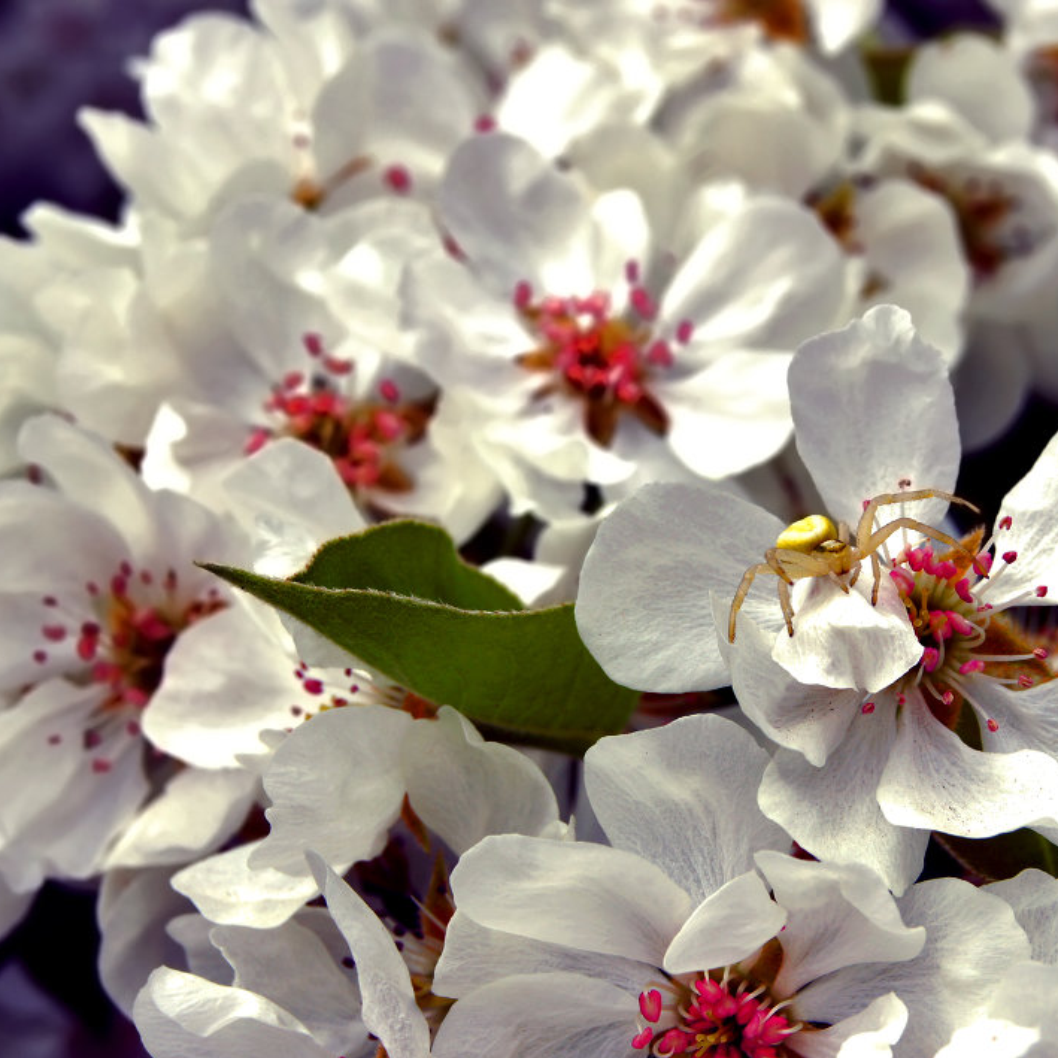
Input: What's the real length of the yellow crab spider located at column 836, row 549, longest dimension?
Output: 0.5 inches
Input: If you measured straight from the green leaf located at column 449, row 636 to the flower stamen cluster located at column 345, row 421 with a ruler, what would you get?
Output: 1.3 inches
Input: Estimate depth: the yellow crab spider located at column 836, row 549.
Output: 4.3 inches
